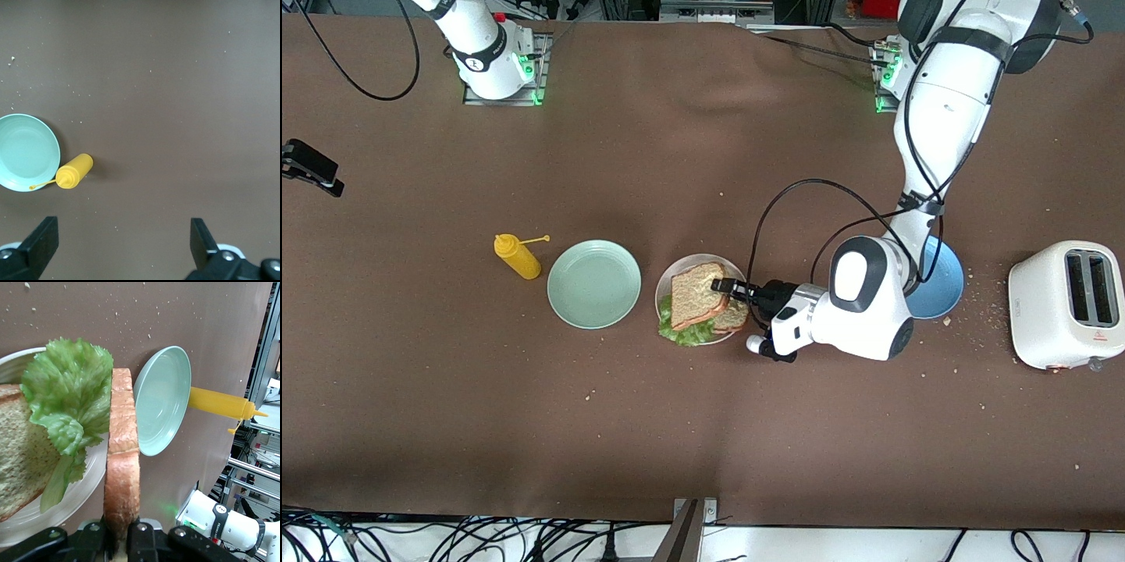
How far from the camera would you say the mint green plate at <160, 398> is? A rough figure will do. 44 centimetres
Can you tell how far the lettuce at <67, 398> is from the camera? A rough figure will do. 20 centimetres
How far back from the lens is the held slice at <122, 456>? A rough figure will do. 12 centimetres
